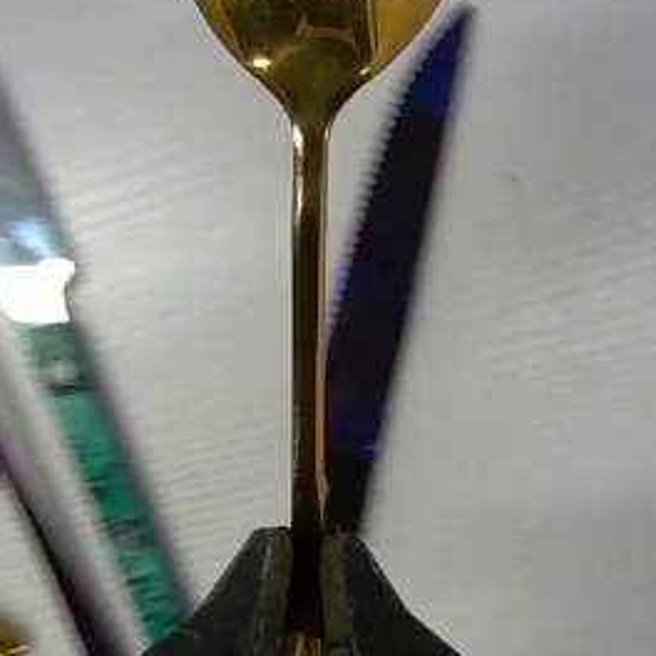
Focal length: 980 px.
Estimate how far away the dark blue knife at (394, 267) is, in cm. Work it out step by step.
Real size ≈ 1.8 cm
Edges: (349, 256), (419, 273)
Size in pixels = √((419 - 349)² + (273 - 256)²) = 72 px
Distance = focal length · real size / size in pixels = 980 · 1.8 / 72 = 24.5 cm
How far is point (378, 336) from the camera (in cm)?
24.6
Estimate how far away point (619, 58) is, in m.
0.24
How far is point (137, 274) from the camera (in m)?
0.25
